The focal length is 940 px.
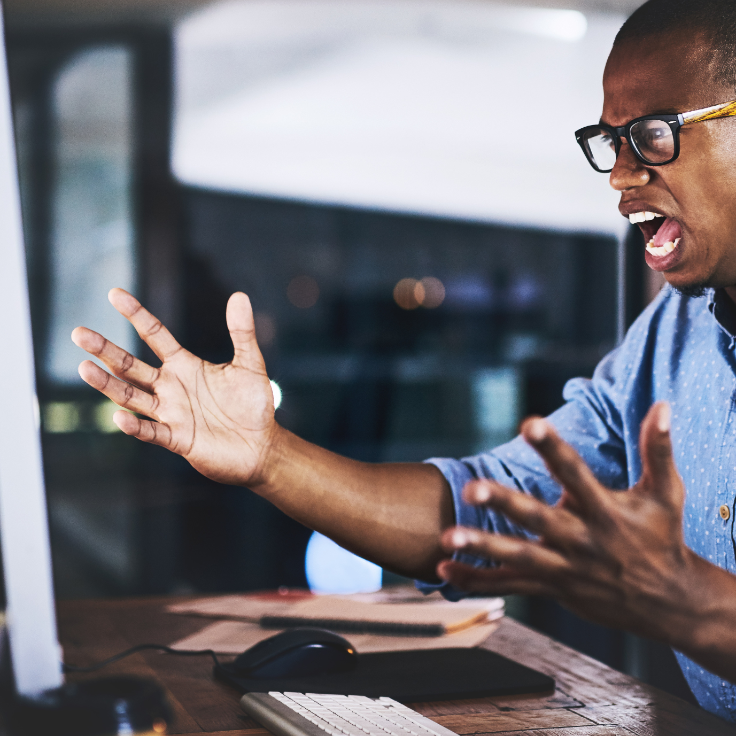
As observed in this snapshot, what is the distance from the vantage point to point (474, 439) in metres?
4.33

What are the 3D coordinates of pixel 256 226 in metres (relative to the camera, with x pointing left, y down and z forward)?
(0.46, -0.59, 3.93)

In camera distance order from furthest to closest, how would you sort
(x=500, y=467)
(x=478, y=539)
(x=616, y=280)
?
1. (x=616, y=280)
2. (x=500, y=467)
3. (x=478, y=539)

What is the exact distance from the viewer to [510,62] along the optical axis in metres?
4.12

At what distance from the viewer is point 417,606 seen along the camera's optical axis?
5.38 ft

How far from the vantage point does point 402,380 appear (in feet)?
13.6

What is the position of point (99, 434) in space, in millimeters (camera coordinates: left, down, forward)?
(1072, 268, 3813)

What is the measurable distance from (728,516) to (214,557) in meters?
2.93

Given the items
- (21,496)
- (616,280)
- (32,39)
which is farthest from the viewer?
(616,280)

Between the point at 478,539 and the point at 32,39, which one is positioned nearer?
the point at 478,539

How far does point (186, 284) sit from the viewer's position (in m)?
3.82

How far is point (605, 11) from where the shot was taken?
4.16 meters

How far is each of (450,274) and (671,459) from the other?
11.5 ft

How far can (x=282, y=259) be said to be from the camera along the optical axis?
394 centimetres

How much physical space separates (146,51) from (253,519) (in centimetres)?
194

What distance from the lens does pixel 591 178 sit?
14.1ft

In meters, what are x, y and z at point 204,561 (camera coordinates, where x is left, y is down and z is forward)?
(0.68, 0.80, 3.93)

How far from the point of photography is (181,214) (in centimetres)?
382

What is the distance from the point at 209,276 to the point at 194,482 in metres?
0.84

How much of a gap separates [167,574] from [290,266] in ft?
4.49

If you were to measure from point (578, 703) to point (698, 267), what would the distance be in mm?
622

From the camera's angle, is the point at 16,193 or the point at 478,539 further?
the point at 478,539

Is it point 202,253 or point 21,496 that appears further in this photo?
point 202,253
